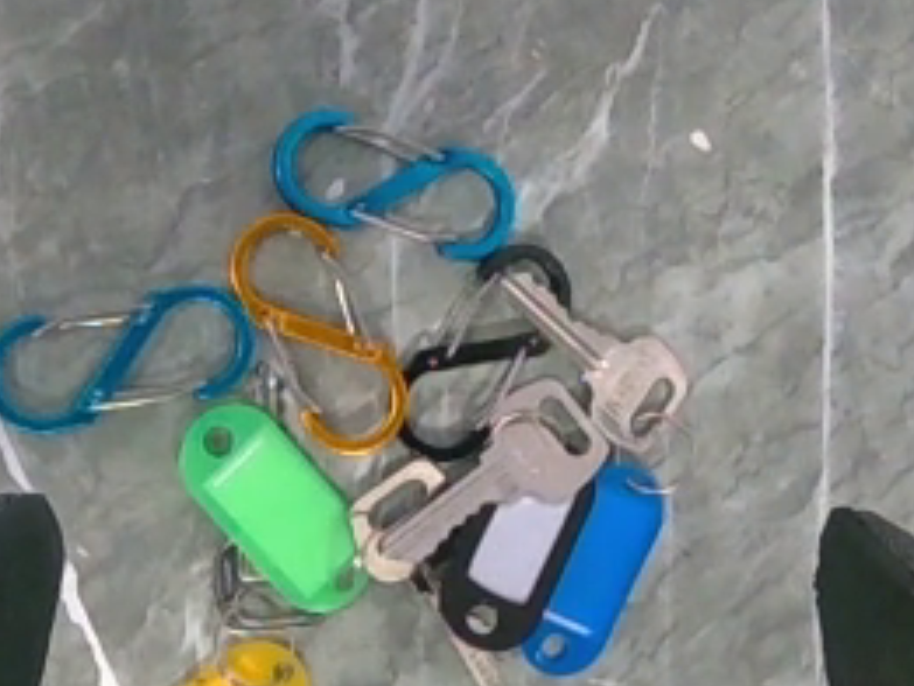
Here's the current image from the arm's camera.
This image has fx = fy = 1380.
[request] The yellow carabiner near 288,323 would fall on which page of a book spread, right or left, if the image is printed as-is?
[reply] left
[request] If this photo were turned upside down, which would then appear higher in it: the yellow carabiner or the green key near 250,477?
[reply] the green key
[request] To centre the green key near 250,477 in the shot, which way should the camera pan, right or left?
[reply] left
[request] If y increases upward from the bottom of the image, is the y of the green key near 250,477 minus the y of the yellow carabiner positive or negative?
[reply] negative
